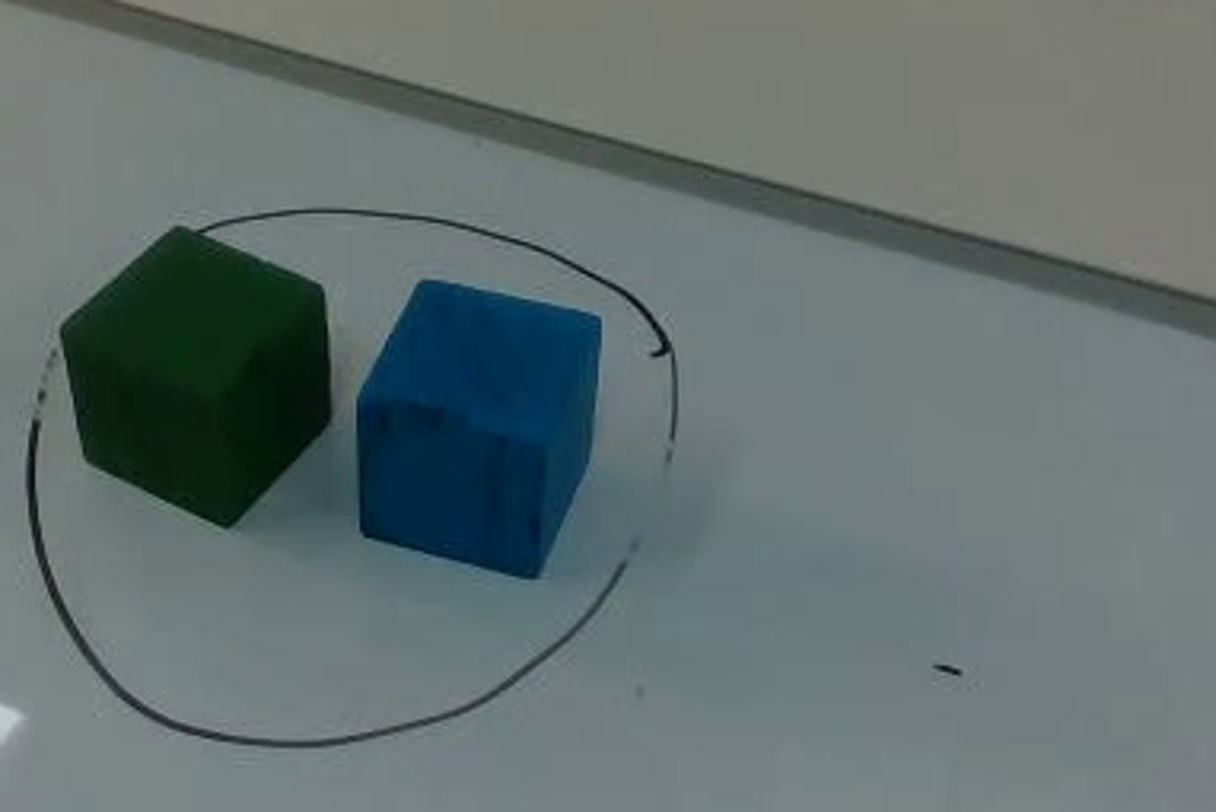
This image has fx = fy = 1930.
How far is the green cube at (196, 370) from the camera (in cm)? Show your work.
Physical size ≈ 7.3 cm
Endpoints: (78, 311), (320, 432)
Size in the image = sqrt((320 - 78)^2 + (432 - 311)^2) = 271 px
Depth = focal length * physical size / size in the image = 1930 * 7.3 / 271 = 52.0 cm
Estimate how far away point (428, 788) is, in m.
0.459
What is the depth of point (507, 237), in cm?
59.7
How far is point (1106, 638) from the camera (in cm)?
49.3
